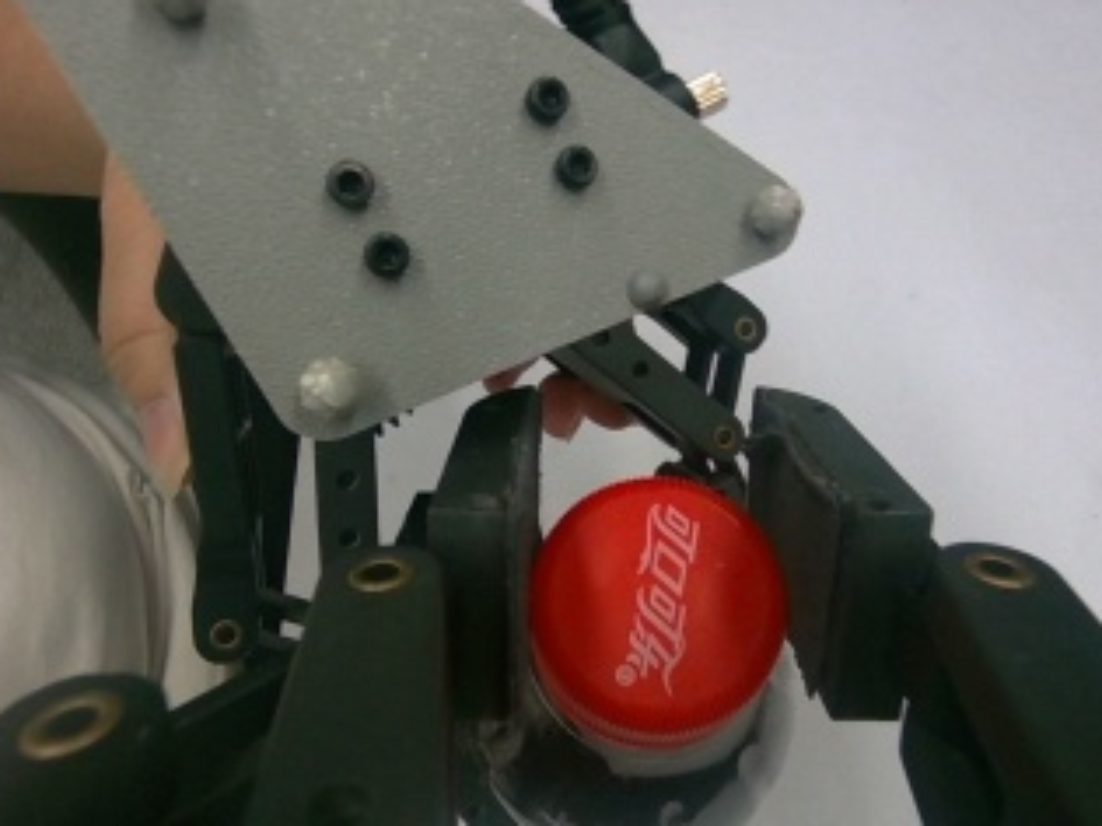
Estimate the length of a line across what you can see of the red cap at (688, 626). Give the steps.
Actual span ≈ 2.8 cm
Edge pixels: (533, 626), (785, 626)
Span in pixels = 785 - 533 = 252 px
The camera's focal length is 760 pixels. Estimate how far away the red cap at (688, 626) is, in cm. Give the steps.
Depth = focal length × actual span / span in pixels = 760 × 2.8 / 252 = 8.4 cm
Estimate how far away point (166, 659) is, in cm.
30.7
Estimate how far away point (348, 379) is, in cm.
7.2
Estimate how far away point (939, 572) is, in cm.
6.9
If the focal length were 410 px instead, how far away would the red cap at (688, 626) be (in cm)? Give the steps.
Depth = focal length × actual span / span in pixels = 410 × 2.8 / 252 = 4.6 cm
